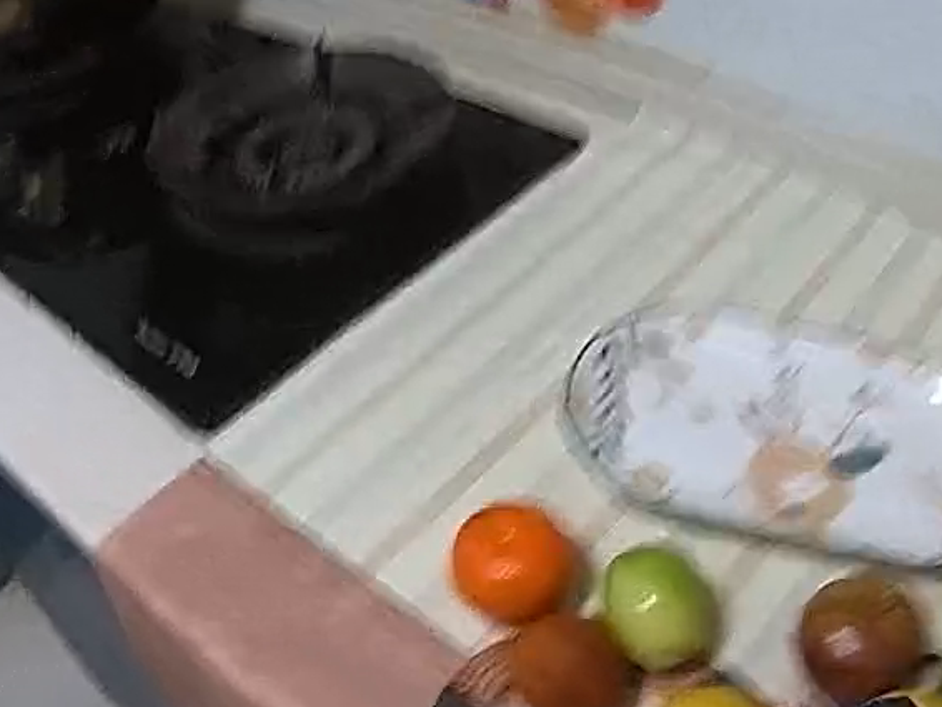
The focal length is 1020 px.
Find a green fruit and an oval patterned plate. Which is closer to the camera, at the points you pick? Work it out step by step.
Green fruit: at (656, 599), depth ≈ 46.1 cm
Oval patterned plate: at (768, 426), depth ≈ 57.6 cm
Compare the depths: 46.1 < 57.6
Closer: green fruit
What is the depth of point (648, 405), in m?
0.597
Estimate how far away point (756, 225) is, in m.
0.708
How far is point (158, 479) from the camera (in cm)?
61.4
